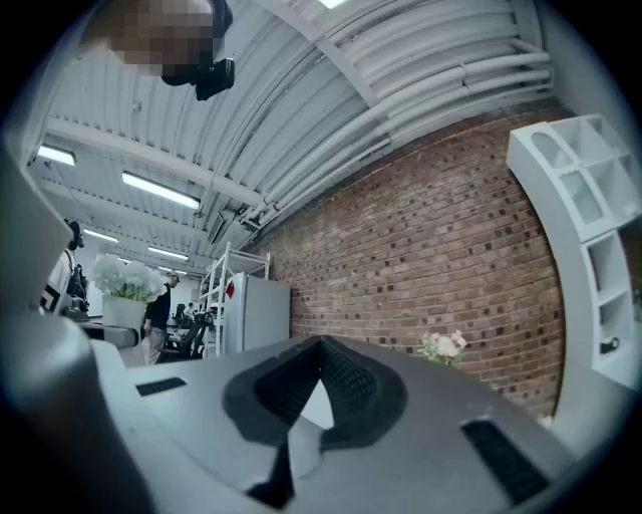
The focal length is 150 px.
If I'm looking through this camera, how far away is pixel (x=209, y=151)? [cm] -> approx. 140.4 centimetres
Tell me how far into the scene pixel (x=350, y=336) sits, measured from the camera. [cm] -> approx. 107.7 centimetres
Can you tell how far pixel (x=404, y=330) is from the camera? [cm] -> approx. 83.4 centimetres
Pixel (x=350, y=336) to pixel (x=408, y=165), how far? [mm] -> approx. 1492 millimetres
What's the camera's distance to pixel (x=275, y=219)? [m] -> approx. 2.515 metres
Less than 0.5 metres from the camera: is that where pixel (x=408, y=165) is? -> nope
